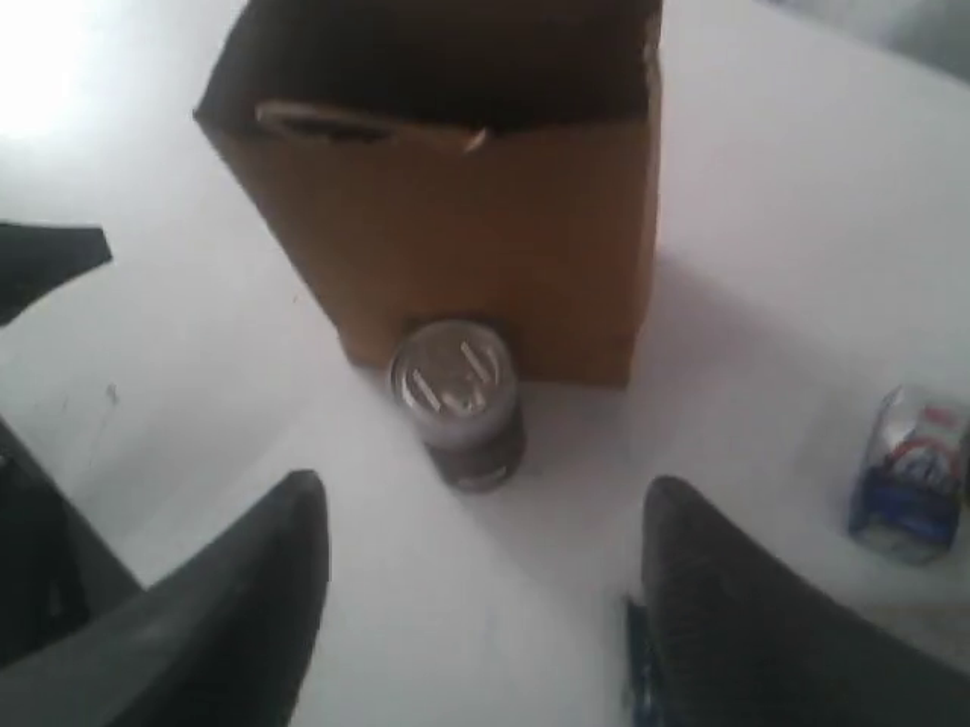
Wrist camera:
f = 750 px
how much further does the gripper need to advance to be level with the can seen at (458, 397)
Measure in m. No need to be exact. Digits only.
0.27
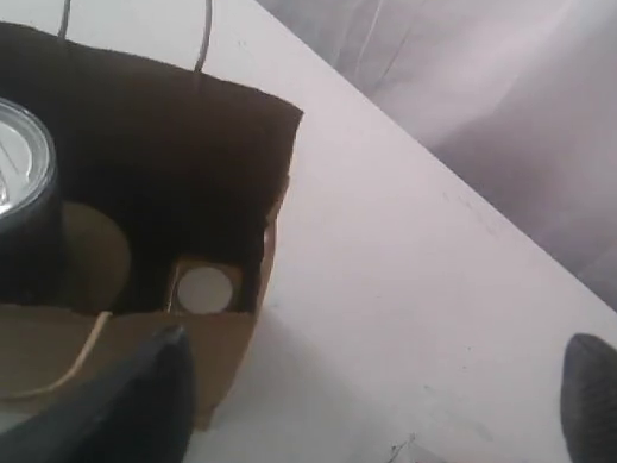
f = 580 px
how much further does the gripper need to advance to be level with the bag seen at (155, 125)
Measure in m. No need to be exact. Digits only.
0.28
